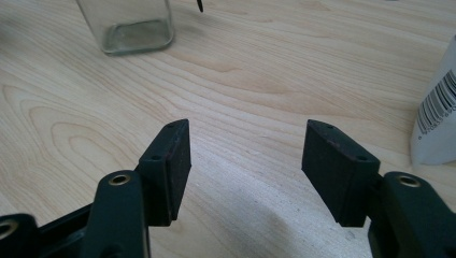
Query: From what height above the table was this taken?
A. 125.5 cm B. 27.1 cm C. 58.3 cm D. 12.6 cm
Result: D. 12.6 cm
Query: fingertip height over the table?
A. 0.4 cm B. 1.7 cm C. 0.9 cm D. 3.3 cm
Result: D. 3.3 cm
